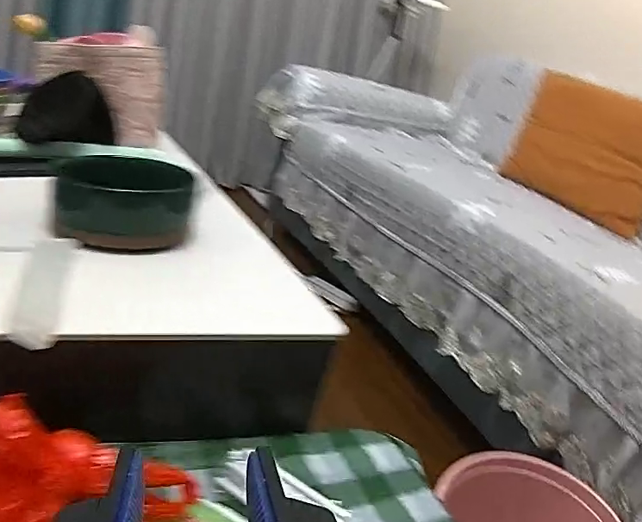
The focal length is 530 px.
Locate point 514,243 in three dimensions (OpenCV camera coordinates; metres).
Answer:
(0.346, -0.038, 0.904)

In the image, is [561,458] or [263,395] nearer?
[263,395]

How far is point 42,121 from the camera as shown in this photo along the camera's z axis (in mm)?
641

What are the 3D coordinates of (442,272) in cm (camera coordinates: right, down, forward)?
(24.8, 1.9, 106.0)

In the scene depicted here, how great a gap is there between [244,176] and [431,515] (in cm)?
208.6

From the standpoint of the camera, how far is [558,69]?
1.708 meters

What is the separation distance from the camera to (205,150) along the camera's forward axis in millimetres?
2216

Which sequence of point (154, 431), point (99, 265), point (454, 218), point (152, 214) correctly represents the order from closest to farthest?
point (154, 431), point (99, 265), point (152, 214), point (454, 218)

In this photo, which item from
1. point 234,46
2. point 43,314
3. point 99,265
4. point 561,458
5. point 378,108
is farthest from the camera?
point 234,46

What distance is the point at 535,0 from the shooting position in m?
1.779

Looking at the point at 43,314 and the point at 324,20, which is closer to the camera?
the point at 43,314

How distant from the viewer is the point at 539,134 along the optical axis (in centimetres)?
149.6

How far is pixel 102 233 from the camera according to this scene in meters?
0.425

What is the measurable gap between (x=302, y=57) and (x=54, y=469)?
2.225 m

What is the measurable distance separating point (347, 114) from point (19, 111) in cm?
129.5

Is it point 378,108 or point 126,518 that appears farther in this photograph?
point 378,108

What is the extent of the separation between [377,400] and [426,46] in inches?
75.16

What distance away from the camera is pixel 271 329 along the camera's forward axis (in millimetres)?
377

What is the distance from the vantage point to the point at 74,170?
0.477m

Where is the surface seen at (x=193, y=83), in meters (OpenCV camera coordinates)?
(-0.495, -0.748, 2.074)

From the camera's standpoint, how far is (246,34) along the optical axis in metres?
2.076

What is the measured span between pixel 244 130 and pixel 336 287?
1.054 meters

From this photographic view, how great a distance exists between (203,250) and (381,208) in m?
0.828
